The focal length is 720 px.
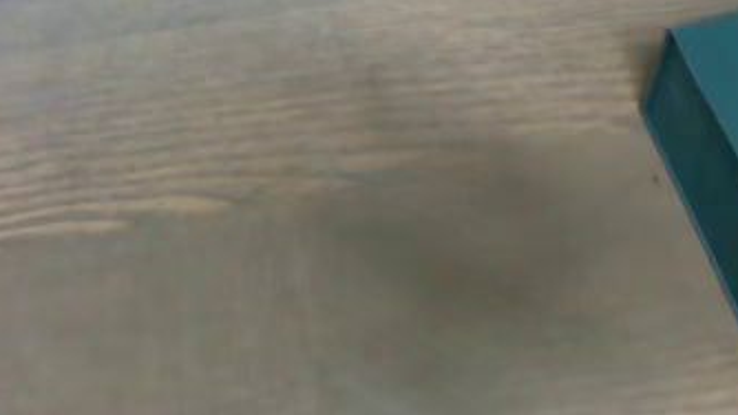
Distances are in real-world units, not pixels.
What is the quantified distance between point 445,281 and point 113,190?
0.690 feet

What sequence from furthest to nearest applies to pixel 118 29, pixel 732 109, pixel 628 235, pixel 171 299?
pixel 118 29 → pixel 171 299 → pixel 628 235 → pixel 732 109

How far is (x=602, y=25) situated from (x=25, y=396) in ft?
1.350

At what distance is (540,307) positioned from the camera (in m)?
0.394

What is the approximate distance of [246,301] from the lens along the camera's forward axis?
1.389 ft

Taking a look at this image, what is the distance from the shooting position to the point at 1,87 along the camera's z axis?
1.687 ft

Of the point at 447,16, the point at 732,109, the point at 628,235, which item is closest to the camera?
the point at 732,109

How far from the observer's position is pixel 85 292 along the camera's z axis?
441 mm

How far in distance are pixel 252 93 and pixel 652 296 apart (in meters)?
0.280

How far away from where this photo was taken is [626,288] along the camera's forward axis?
0.391 m

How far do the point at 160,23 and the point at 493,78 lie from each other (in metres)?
0.229

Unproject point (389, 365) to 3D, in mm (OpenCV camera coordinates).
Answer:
(12, 87, 394)

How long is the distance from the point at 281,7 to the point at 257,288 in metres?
0.201

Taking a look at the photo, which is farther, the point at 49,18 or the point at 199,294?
the point at 49,18

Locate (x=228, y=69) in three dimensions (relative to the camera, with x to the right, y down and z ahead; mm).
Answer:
(-88, -89, 495)

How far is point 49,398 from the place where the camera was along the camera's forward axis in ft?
1.366

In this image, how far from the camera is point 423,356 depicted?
39.3 cm

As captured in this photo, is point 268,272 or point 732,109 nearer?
point 732,109

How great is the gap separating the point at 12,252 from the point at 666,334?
382 millimetres

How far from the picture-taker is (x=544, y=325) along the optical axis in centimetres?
38.9

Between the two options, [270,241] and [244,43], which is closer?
[270,241]

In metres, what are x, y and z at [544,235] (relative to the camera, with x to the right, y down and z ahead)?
(0.103, 0.016, 0.412)

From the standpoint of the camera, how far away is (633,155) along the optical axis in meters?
0.425
